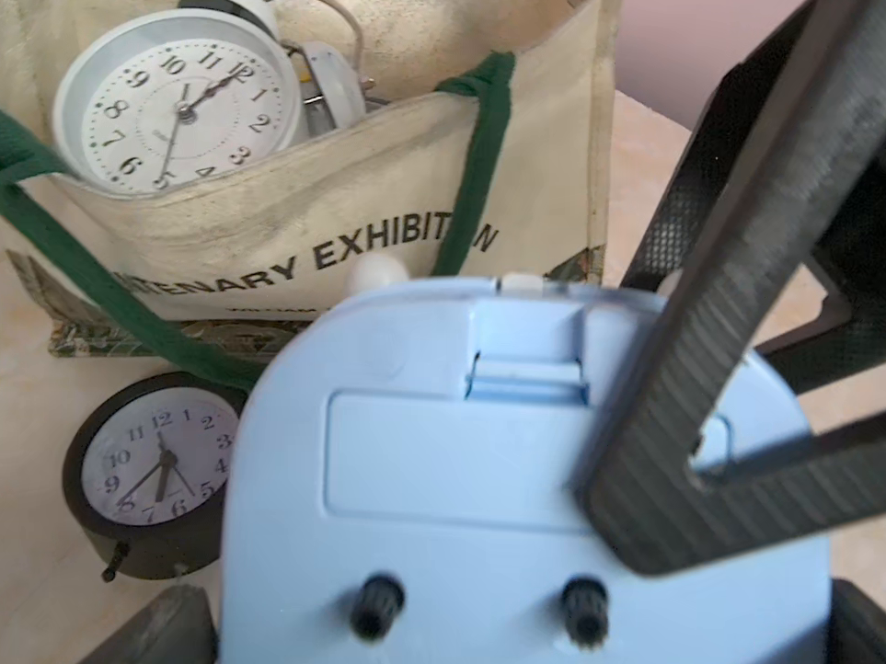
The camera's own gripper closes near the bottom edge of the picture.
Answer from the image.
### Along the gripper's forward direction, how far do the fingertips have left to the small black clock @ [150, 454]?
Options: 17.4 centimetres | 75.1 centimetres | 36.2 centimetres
17.4 centimetres

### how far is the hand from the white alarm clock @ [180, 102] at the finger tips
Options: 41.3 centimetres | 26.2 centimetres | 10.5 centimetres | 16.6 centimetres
26.2 centimetres

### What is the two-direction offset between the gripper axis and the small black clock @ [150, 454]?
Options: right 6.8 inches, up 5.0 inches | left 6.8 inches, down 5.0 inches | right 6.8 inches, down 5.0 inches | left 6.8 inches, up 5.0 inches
left 6.8 inches, down 5.0 inches

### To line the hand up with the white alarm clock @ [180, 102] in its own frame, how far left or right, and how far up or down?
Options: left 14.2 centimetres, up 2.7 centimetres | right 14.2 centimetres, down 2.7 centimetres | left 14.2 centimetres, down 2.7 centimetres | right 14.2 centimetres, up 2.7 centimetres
left 14.2 centimetres, up 2.7 centimetres

